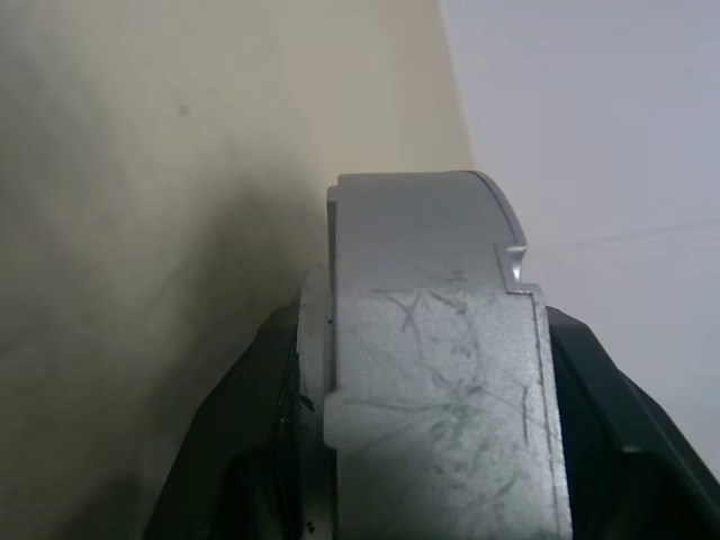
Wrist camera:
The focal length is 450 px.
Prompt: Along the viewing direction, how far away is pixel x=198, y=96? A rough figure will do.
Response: About 4 in

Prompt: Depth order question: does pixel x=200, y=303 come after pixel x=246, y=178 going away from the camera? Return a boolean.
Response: False

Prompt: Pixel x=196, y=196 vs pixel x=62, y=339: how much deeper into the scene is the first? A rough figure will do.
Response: About 1 in

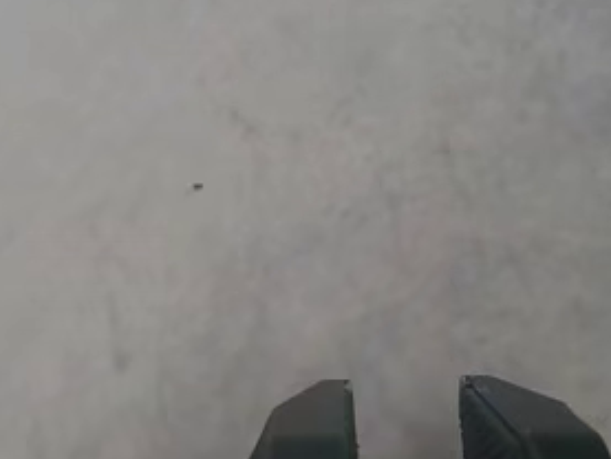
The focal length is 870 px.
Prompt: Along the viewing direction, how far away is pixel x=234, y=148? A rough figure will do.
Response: About 7 in

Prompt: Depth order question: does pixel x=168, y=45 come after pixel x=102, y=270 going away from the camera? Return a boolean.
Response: True

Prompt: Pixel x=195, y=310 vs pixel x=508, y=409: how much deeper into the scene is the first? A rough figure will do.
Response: About 2 in

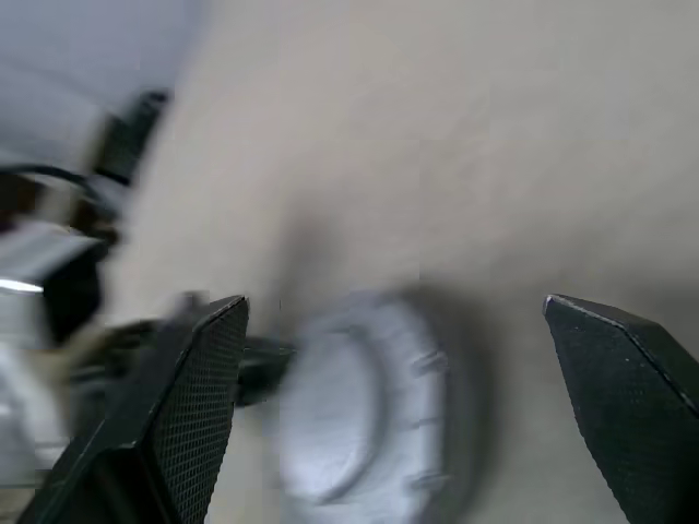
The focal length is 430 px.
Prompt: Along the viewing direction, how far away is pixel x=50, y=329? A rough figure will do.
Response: About 7 in

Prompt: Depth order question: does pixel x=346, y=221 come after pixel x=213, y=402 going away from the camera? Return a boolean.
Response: True

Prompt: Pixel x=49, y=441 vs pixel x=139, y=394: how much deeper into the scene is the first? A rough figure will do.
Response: About 5 in

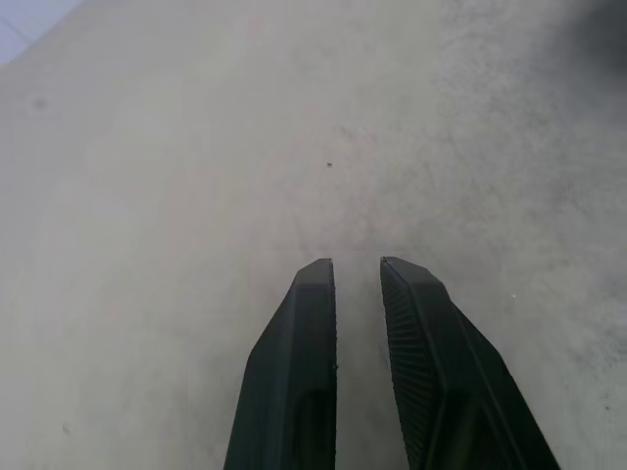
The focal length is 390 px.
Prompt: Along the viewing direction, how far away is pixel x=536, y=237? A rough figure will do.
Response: About 4 in

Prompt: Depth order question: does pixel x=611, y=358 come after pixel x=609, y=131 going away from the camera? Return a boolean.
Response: False

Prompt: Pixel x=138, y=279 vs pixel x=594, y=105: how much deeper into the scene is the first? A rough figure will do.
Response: About 2 in

